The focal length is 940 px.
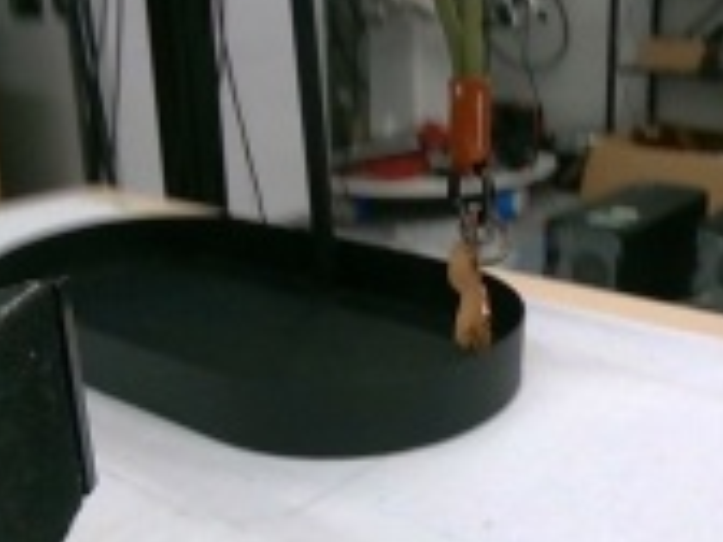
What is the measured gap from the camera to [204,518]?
1.015 ft

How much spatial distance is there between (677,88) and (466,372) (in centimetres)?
307.7

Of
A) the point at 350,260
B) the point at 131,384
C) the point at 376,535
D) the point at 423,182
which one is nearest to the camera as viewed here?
the point at 376,535

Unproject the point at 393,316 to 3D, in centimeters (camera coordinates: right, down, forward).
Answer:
(1.7, 2.3, 46.8)

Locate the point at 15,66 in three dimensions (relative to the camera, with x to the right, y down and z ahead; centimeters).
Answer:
(-81.2, -48.2, 227.0)

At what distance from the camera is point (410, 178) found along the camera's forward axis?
300.0 centimetres

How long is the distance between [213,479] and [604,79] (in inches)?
131.81

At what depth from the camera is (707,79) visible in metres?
3.065

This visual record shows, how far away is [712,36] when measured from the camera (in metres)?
2.952

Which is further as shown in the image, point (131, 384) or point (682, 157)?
point (682, 157)

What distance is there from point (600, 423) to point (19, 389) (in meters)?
0.305

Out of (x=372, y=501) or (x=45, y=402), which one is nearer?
(x=45, y=402)

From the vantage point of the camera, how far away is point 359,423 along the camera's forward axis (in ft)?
1.109

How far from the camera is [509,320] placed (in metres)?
0.410

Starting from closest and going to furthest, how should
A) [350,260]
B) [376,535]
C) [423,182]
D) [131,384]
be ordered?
[376,535], [131,384], [350,260], [423,182]

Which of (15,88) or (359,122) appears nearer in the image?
(15,88)

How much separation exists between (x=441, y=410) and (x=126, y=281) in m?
0.254

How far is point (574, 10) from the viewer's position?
3.454 m

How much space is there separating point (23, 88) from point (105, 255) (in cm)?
188.1

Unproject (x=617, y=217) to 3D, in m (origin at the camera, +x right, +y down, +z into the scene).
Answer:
(0.493, -0.103, 1.765)

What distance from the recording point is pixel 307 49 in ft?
1.500

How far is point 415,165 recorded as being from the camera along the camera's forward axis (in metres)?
3.019

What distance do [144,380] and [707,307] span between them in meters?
1.605
